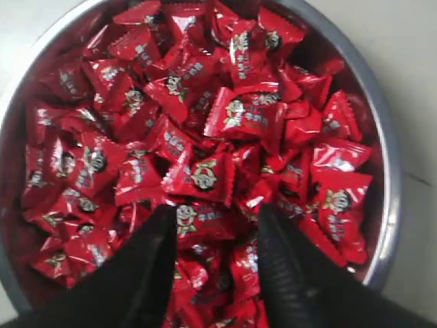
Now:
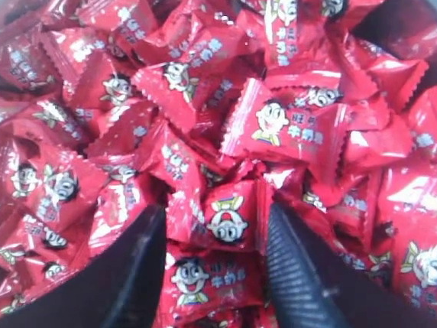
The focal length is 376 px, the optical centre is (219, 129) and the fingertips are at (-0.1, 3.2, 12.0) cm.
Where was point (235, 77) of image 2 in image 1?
[213, 89]
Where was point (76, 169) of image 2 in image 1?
[106, 149]
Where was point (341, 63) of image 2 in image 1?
[278, 77]
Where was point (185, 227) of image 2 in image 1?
[179, 183]
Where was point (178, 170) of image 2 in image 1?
[175, 148]
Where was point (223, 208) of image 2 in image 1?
[202, 166]
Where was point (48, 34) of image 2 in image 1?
[87, 62]
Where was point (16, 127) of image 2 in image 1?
[63, 123]
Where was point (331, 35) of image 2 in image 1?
[271, 60]
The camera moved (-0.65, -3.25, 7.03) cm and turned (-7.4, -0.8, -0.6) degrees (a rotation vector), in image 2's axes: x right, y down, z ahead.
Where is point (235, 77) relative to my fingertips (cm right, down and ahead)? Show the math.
In image 1: (213, 89)
Lens distortion: small
Without the rotation = (213, 89) rotated by (7.4, 0.8, 0.6) degrees = (219, 39)
Disparity in y = 39 - 77 = -38 px
Pixels from centre = 39 - 129 = -90 px
Depth = (focal length * move down - pixels from centre * move ahead) / disparity = (376 * (-3.25) - (-90) * 7.03) / (-38) = (-1222 - (-632.7)) / (-38) = -589.3 / (-38) = 15.5 cm
Right of the camera = (x - centre x) * depth / focal length = (235 - 219) * 15.5 / 376 = 0.7 cm
Down from the camera = (y - centre y) * depth / focal length = (77 - 129) * 15.5 / 376 = -2.1 cm
From the fingertips = (right, down, depth) - fingertips = (0.7, -2.1, 15.5) - (-0.1, 3.2, 12.0) = (0.8, -5.3, 3.5) cm
Is that point where the fingertips would close? no
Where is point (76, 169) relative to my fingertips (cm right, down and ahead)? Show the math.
In image 1: (106, 149)
Lens distortion: small
Without the rotation = (106, 149) rotated by (7.4, 0.8, 0.6) degrees = (112, 99)
Disparity in y = 99 - 169 = -70 px
Pixels from centre = 99 - 129 = -30 px
Depth = (focal length * move down - pixels from centre * move ahead) / disparity = (376 * (-3.25) - (-30) * 7.03) / (-70) = (-1222 - (-210.9)) / (-70) = -1011.1 / (-70) = 14.4 cm
Right of the camera = (x - centre x) * depth / focal length = (76 - 219) * 14.4 / 376 = -5.5 cm
Down from the camera = (y - centre y) * depth / focal length = (169 - 129) * 14.4 / 376 = 1.5 cm
From the fingertips = (right, down, depth) - fingertips = (-5.5, 1.5, 14.4) - (-0.1, 3.2, 12.0) = (-5.4, -1.7, 2.4) cm
Is that point where the fingertips would close? no
